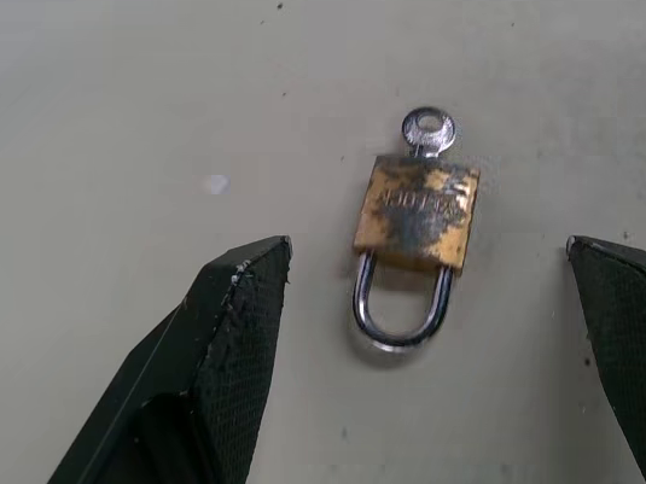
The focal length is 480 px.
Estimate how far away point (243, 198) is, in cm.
11.7
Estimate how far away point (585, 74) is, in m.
0.122
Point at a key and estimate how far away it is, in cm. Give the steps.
Location: (429, 130)
Endpoints: (402, 132), (455, 132)
Size in the image = 455 - 402 = 53 px
True size: about 1.3 cm
Depth = focal length * true size / size in the image = 480 * 1.3 / 53 = 11.8 cm
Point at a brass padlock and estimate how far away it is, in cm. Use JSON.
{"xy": [414, 221], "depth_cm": 10.1}
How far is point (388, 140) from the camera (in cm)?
12.0
